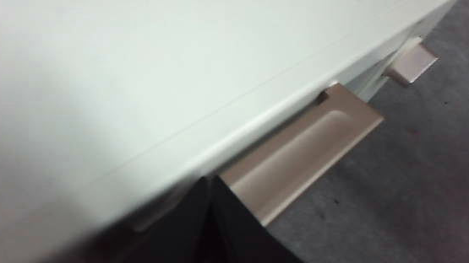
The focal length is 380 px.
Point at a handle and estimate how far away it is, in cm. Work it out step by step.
Pixel: (306, 149)
Endpoints: (287, 132), (323, 173)
Size in pixels = sqrt((323 - 287)**2 + (173 - 132)**2) = 55 px
Physical size ~ 2.1 cm
Depth = focal length * physical size / size in pixels = 380 * 2.1 / 55 = 14.5 cm
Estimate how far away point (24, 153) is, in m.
0.114
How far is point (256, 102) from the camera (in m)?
0.146
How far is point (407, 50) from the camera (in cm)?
26.9
